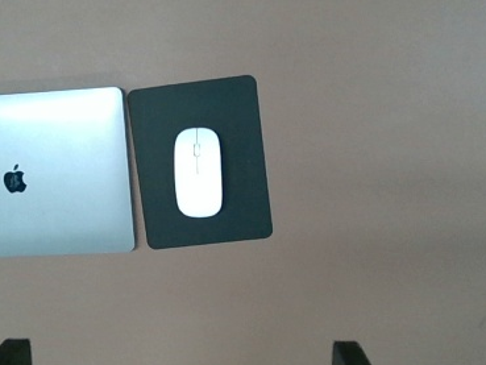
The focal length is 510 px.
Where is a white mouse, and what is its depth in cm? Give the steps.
Location: (199, 194)
Opposite edges: (198, 128), (198, 216)
Span in pixels = 216 - 128 = 88 px
Actual span ≈ 10.9 cm
Distance from the camera = focal length * actual span / span in pixels = 510 * 10.9 / 88 = 63.2 cm
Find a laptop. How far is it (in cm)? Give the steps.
Location: (15, 174)
Opposite edges: (9, 95), (20, 254)
Span in pixels = sqrt((20 - 9)^2 + (254 - 95)^2) = 159 px
Actual span ≈ 20.8 cm
Distance from the camera = focal length * actual span / span in pixels = 510 * 20.8 / 159 = 66.7 cm
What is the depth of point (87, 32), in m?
0.640
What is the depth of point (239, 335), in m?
0.679
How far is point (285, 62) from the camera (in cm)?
63.2
